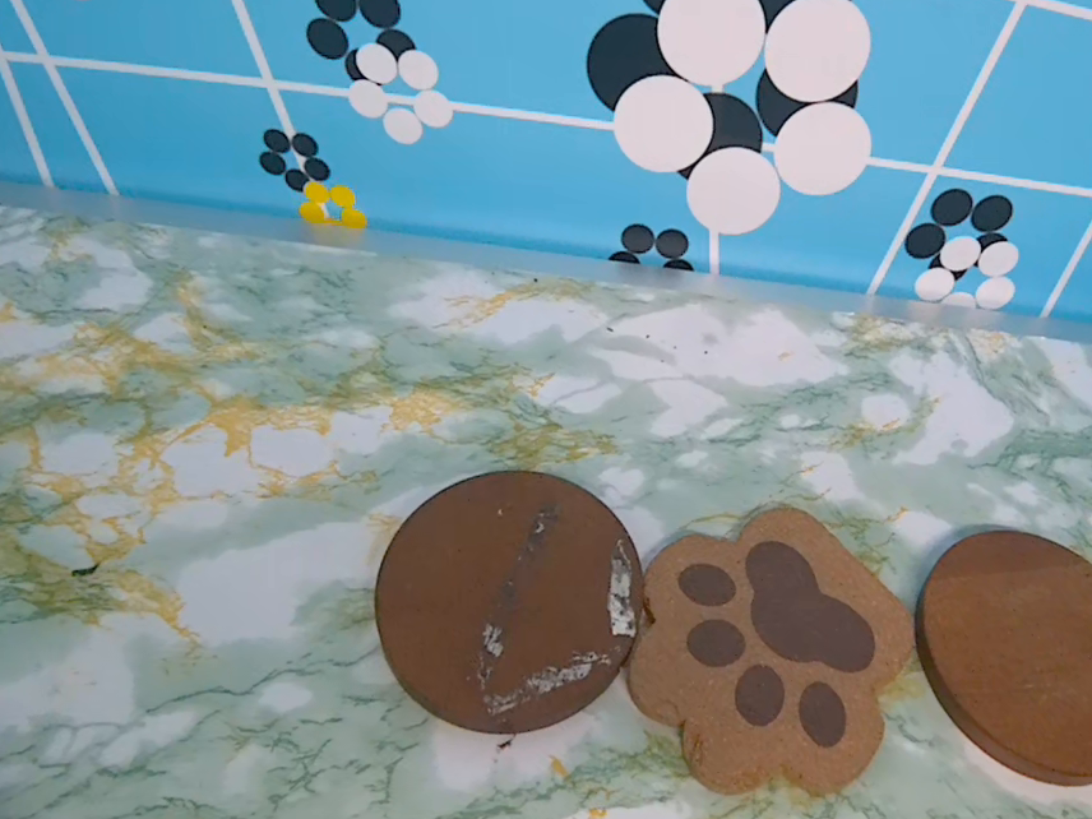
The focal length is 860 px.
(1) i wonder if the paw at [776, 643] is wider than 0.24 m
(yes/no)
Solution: No
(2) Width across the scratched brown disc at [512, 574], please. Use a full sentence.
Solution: The scratched brown disc at [512, 574] is roughly 0.111 m across.
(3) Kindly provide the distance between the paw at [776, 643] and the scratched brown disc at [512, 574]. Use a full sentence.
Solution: The paw at [776, 643] and the scratched brown disc at [512, 574] are 0.118 m apart.
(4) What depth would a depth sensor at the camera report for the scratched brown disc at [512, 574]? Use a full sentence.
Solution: The camera sees the scratched brown disc at [512, 574] at a depth of 0.371 m.
